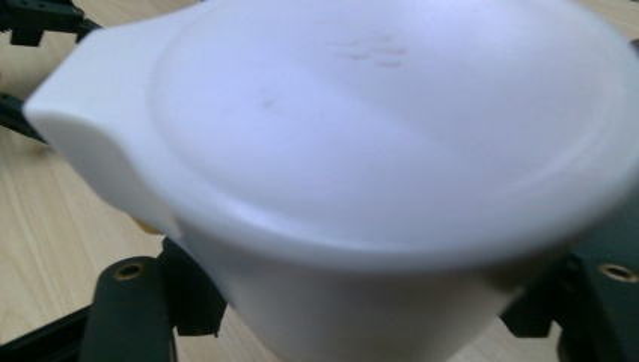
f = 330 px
Question: Which one is more in the foreground, the surface at 23,74 or the surface at 36,299?
Answer: surface at 36,299

Question: From the camera's point of view, is the surface at 70,273 more than 8 cm away? Return a boolean.
Answer: true

Question: How much is the distance from the surface at 23,264 to the surface at 36,299 (centimeters)? Just the number.
Answer: 3

Question: Please report how much more distance separates the camera from the surface at 71,187 than from the surface at 23,264. Report lengths in centimeters. Just the number.
Answer: 3

